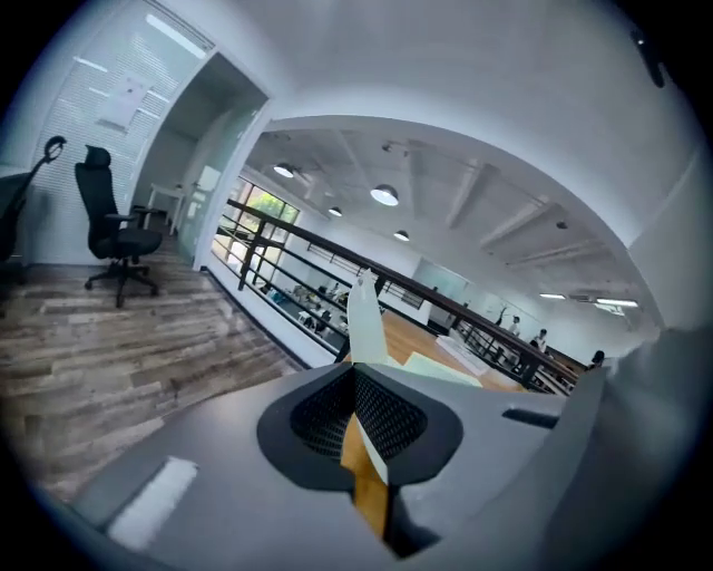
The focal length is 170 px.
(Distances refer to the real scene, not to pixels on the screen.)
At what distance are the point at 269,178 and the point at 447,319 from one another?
8864mm

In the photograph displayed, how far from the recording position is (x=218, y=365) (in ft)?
2.77

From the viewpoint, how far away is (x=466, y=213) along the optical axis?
4.54 meters

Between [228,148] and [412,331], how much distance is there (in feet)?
8.88

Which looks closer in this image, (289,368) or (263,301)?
(289,368)

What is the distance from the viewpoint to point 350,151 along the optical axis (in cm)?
390.3

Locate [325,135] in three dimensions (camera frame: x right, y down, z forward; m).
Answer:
(-0.722, -3.793, 3.498)

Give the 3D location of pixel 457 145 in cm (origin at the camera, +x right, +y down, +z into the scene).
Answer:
(82.6, -109.5, 99.6)

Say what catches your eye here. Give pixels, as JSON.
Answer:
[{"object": "cover", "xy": [363, 313]}]

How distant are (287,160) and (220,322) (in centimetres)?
560.2

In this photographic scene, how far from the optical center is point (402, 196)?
5.42m

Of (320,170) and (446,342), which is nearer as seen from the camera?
(446,342)

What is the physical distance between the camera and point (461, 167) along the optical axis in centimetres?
288.2

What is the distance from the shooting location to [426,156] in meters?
3.11

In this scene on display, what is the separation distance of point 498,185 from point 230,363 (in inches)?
203.02

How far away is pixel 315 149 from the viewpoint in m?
4.34

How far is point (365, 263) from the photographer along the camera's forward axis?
118.9cm

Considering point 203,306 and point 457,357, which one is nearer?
point 457,357
